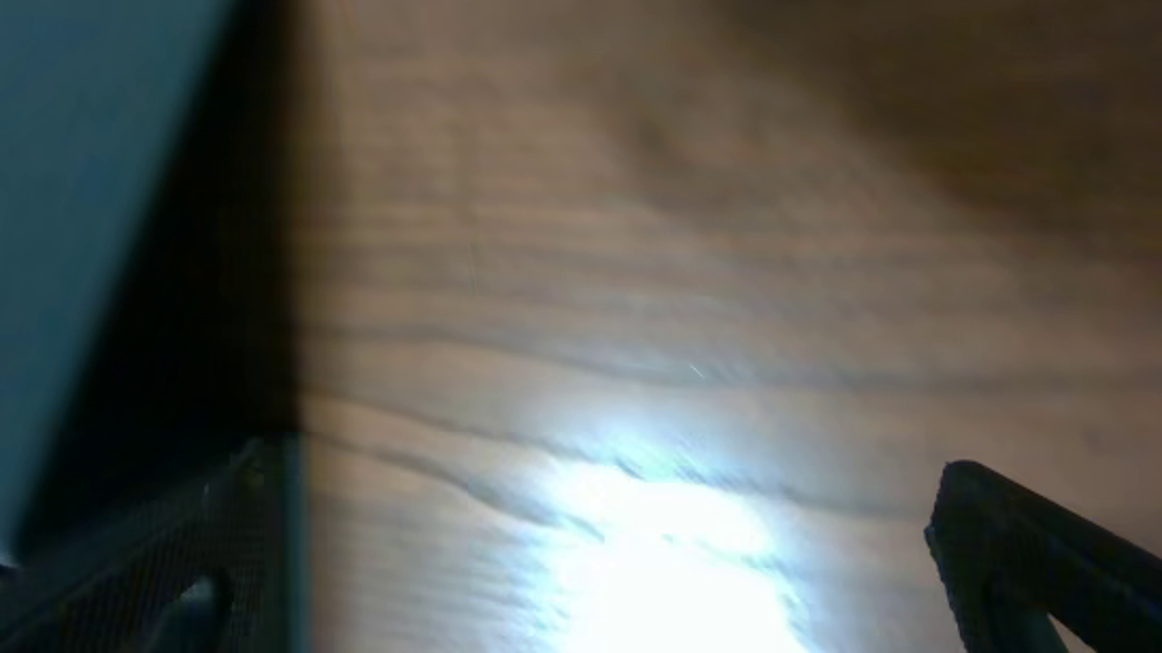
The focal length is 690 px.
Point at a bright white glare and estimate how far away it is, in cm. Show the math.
Location: (662, 588)
Edges: (552, 560), (754, 560)
Size in pixels = 754 − 552 = 202 px
True size ≈ 5.4 cm
Distance = focal length × true size / size in pixels = 690 × 5.4 / 202 = 18.4 cm
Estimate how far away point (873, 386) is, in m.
0.158
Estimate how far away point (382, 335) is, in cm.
19.6
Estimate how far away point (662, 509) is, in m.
0.176
